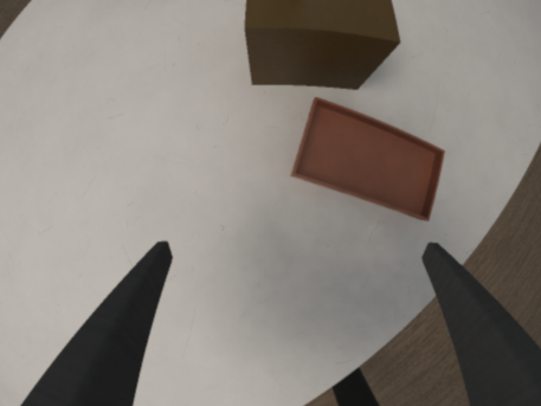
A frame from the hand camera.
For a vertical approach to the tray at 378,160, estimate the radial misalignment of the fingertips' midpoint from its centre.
roughly 0.072 m
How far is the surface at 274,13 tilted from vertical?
roughly 90°
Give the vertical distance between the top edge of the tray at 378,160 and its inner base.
roughly 0.010 m
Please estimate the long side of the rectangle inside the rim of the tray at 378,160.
roughly 0.097 m
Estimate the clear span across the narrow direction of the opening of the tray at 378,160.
roughly 0.049 m
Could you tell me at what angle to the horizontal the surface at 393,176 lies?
roughly 0°
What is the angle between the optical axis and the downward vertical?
roughly 2°
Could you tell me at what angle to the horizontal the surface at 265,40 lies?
roughly 90°
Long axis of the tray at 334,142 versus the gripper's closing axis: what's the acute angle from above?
roughly 16°
